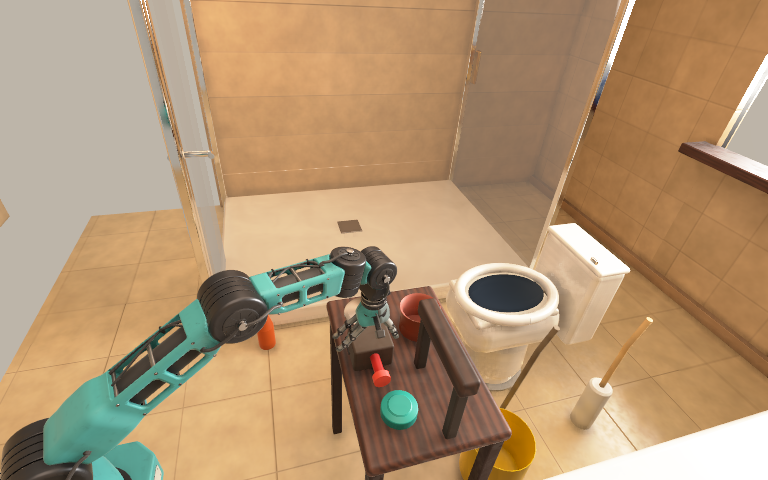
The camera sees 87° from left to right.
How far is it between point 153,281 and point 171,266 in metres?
0.164

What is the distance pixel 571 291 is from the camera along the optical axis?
190.2cm

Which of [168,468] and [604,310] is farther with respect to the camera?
[604,310]

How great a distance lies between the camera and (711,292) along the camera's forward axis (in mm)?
2540

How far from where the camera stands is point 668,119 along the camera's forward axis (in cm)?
268.3

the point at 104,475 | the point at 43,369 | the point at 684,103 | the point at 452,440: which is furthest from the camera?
the point at 684,103

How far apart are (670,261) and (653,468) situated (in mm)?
1985

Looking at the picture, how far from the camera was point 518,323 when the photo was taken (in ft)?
5.733

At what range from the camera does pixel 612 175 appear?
10.396 feet

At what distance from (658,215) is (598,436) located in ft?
5.562

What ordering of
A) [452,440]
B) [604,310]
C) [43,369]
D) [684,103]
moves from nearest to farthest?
[452,440] < [604,310] < [43,369] < [684,103]

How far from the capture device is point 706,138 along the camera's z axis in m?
2.466

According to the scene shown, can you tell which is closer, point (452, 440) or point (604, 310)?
point (452, 440)

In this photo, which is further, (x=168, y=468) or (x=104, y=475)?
(x=168, y=468)

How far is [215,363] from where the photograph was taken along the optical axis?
6.951 feet

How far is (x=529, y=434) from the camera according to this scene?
5.381ft

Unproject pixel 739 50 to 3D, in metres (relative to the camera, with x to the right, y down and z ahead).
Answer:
(1.978, -1.054, 2.247)

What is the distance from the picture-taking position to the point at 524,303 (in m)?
1.865

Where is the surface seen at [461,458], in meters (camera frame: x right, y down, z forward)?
(0.329, 0.927, 1.714)

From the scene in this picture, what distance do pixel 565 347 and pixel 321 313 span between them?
1.440 m

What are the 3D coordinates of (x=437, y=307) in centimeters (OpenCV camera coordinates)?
(14.1, 17.8, 106.6)

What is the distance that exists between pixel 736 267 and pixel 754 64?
113.3cm

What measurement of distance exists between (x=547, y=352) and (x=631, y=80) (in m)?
2.075
